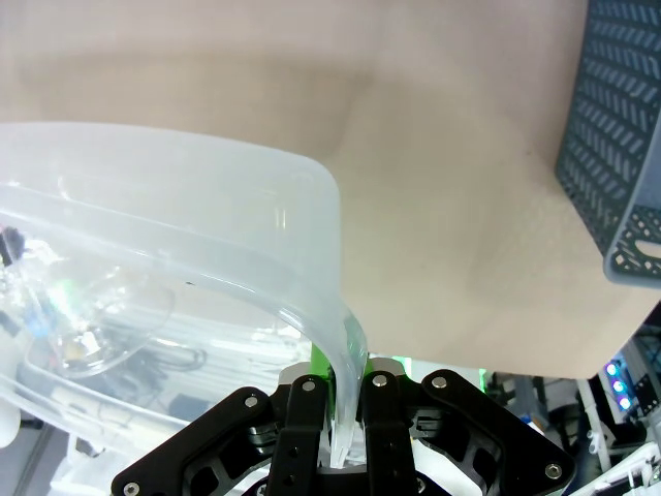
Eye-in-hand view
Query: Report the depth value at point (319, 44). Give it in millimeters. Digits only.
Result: 251
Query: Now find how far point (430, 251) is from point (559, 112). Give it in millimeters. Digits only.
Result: 179
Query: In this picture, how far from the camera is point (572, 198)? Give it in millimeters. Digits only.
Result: 260
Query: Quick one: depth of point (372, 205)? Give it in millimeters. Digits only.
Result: 332
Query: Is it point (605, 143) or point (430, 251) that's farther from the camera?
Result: point (430, 251)
